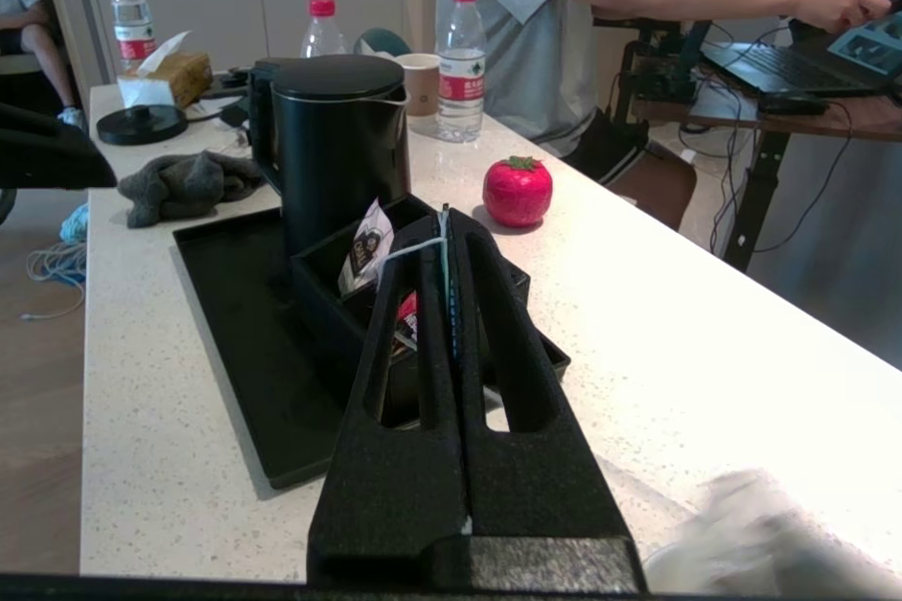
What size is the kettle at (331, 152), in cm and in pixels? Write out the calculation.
Physical span ≈ 16.4 cm
Edge pixels: (322, 57), (339, 229)
Span in the image = √((339 - 322)² + (229 - 57)²) = 173 px
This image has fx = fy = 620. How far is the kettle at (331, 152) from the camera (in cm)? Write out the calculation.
Depth = focal length · physical span / span in the image = 620 · 16.4 / 173 = 58.8 cm
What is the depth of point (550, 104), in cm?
130.1
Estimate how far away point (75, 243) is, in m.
2.315
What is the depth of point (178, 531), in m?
0.384
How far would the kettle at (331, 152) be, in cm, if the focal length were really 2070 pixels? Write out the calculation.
Depth = focal length · physical span / span in the image = 2070 · 16.4 / 173 = 196.2 cm
